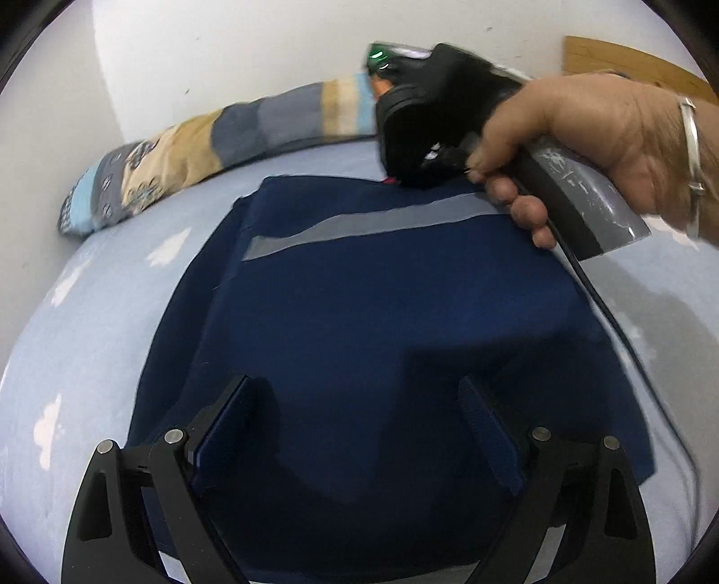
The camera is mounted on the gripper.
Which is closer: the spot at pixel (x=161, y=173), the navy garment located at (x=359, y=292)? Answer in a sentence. Looking at the spot at pixel (x=161, y=173) and the navy garment located at (x=359, y=292), the camera sits closer to the navy garment located at (x=359, y=292).
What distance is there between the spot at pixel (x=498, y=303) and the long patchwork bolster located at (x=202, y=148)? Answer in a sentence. The actual distance between the spot at pixel (x=498, y=303) and the long patchwork bolster located at (x=202, y=148) is close to 22.3 inches.
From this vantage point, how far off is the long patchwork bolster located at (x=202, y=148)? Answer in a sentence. Along the camera's viewing axis, the long patchwork bolster located at (x=202, y=148) is 16.6 inches out.
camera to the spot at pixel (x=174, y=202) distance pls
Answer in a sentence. Measured from the camera, the spot at pixel (x=174, y=202) is 17.6 inches away.
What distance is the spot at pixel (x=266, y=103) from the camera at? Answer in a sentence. The distance from the camera to the spot at pixel (x=266, y=103) is 15.7 inches.
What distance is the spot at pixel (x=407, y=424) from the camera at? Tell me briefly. The depth of the spot at pixel (x=407, y=424) is 3.6 inches.
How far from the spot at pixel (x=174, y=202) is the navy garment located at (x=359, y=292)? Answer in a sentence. The estimated distance from the spot at pixel (x=174, y=202) to the navy garment located at (x=359, y=292) is 20.7 inches.
